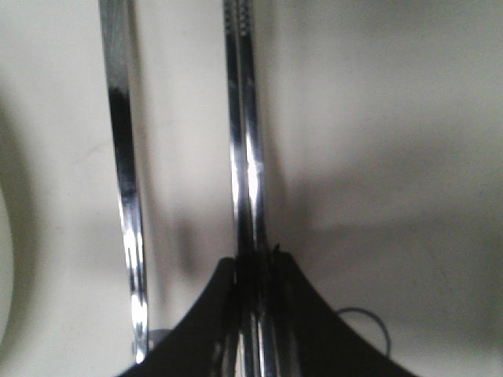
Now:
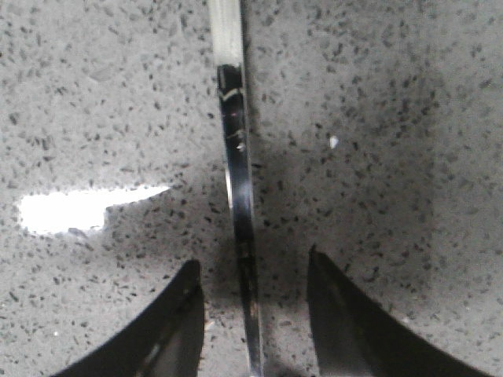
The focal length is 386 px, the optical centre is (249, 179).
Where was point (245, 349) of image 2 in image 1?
out of view
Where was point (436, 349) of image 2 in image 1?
on the gripper
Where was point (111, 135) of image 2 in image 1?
out of view
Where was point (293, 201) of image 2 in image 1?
out of view
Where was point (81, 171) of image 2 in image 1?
out of view
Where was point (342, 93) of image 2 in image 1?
out of view
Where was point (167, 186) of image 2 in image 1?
out of view
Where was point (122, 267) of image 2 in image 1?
out of view
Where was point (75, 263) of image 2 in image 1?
out of view
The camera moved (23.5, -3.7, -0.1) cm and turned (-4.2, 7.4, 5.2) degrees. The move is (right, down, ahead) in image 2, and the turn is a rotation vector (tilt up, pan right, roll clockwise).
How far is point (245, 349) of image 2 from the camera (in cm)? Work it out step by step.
Same point in image 1: out of view, so can't triangulate
Estimated depth ≈ 13.5 cm
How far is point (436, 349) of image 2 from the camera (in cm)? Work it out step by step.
Same point in image 1: it moves with the camera, so can't triangulate
Estimated depth ≈ 6.8 cm
